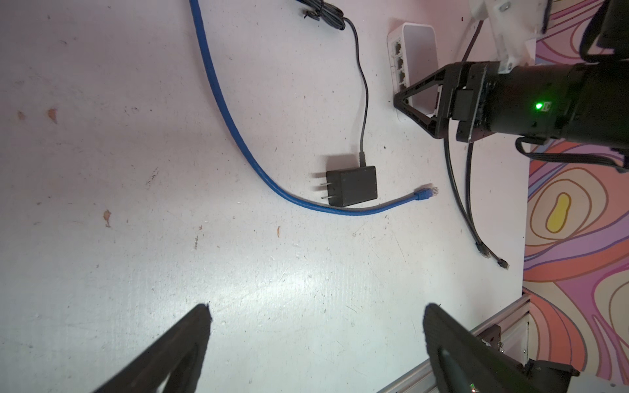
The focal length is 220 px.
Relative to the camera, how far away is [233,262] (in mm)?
190

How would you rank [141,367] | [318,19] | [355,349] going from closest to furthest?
[141,367] → [318,19] → [355,349]

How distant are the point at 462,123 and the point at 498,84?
4.3cm

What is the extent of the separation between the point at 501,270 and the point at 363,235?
1.401 ft

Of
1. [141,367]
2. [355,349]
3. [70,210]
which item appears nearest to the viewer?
[141,367]

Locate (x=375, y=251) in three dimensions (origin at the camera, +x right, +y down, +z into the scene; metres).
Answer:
(0.075, 0.069, 0.279)

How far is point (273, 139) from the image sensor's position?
20.3cm

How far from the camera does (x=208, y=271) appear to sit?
18.0 cm

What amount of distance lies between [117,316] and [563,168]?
2.780ft

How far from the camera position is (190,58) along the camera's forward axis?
0.547ft

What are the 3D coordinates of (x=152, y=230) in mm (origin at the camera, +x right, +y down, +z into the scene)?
(-119, 26, 160)

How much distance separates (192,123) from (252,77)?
6.3 centimetres

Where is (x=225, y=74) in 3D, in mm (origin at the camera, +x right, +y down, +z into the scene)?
(-75, -91, 180)

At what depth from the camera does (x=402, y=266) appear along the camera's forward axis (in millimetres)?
309

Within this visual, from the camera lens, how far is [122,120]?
148 millimetres

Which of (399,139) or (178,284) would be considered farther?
(399,139)

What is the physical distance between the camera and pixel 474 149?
398mm

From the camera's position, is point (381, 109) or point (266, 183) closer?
point (266, 183)

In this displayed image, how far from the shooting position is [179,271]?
0.557 ft

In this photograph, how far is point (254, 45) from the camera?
0.190 meters

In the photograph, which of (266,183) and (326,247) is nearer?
(266,183)

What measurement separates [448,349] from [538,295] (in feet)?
2.508

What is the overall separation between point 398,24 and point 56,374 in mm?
432
